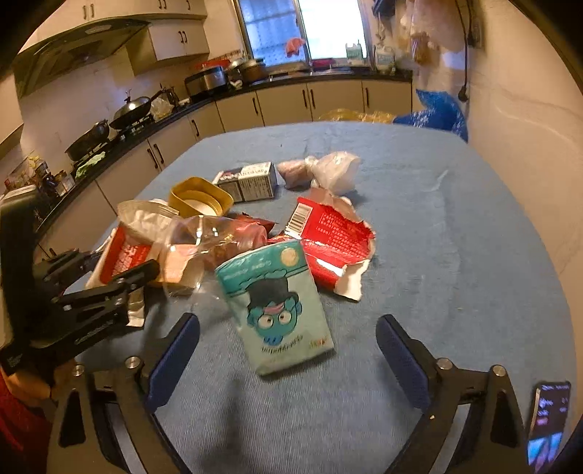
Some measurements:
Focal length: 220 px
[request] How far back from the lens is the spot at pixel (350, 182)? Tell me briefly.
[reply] 22.8cm or so.
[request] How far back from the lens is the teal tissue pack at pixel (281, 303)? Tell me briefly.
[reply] 12.0cm or so.
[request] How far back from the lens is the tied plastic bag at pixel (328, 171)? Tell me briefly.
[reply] 22.1cm or so.
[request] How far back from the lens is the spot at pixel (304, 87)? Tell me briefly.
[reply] 119.4cm or so.
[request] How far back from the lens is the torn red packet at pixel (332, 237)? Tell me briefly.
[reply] 19.6cm or so.
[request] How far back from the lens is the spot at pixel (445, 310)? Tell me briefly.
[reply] 13.7cm or so.
